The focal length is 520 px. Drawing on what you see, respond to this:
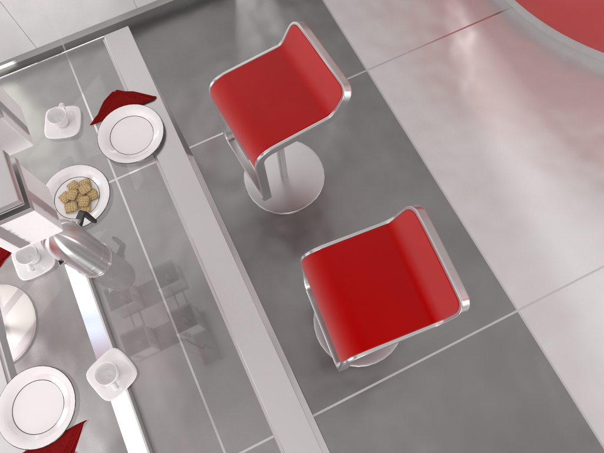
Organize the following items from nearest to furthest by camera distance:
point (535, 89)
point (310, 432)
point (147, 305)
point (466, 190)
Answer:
point (310, 432), point (147, 305), point (466, 190), point (535, 89)

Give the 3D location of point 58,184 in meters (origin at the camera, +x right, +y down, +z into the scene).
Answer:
(-0.76, -0.13, 1.64)

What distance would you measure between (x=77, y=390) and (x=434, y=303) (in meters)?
1.11

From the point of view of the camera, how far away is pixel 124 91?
5.75 feet

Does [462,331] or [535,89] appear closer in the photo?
[462,331]

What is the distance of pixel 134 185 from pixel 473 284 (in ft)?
5.43

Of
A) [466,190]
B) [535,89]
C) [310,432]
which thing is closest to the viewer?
[310,432]

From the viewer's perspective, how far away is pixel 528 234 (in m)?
2.58

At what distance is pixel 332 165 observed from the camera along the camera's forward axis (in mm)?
2739

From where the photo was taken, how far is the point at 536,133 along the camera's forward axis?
2.76m

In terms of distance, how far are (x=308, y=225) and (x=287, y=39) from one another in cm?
93

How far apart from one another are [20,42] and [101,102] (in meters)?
1.53

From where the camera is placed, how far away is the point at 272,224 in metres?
2.64

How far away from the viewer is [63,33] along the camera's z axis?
115 inches

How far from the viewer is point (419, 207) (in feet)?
5.75

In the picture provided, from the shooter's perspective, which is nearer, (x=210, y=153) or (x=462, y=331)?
(x=462, y=331)

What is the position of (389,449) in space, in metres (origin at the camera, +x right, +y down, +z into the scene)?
(0.38, 0.97, 2.28)

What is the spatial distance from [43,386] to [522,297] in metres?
2.04

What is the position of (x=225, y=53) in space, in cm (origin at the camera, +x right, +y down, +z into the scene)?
(-44, -99, 299)

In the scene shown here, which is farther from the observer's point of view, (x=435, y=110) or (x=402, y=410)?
(x=435, y=110)

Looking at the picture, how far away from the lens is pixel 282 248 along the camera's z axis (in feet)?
8.53

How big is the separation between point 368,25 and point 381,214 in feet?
3.82

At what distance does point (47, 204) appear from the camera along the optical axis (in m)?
0.95
